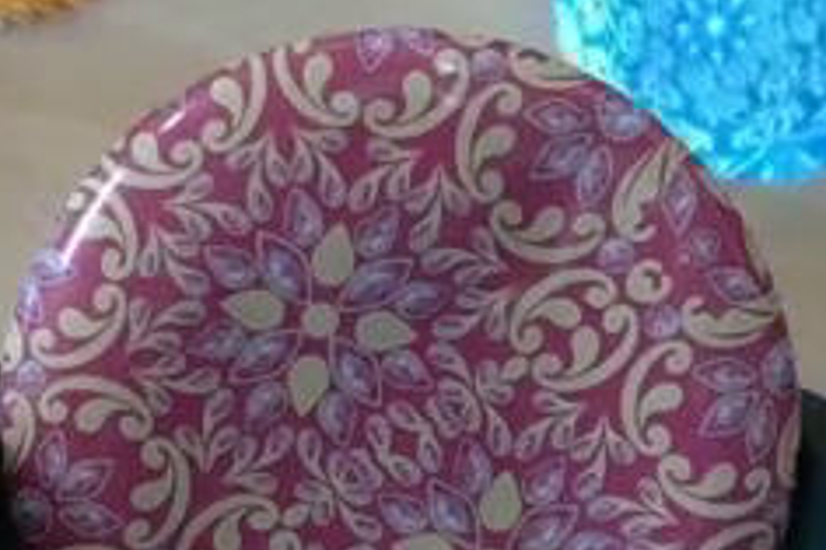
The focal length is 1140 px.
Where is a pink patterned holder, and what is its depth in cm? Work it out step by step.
Pixel: (397, 411)
Opposite edges: (27, 546), (778, 308)
Size in pixels = √((778 − 27)² + (546 − 308)²) = 788 px
Actual size ≈ 5.6 cm
Depth = focal length × actual size ÷ size in pixels = 1140 × 5.6 ÷ 788 = 8.1 cm
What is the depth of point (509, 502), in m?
0.080
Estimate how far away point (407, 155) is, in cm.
7.9
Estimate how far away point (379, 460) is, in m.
0.081
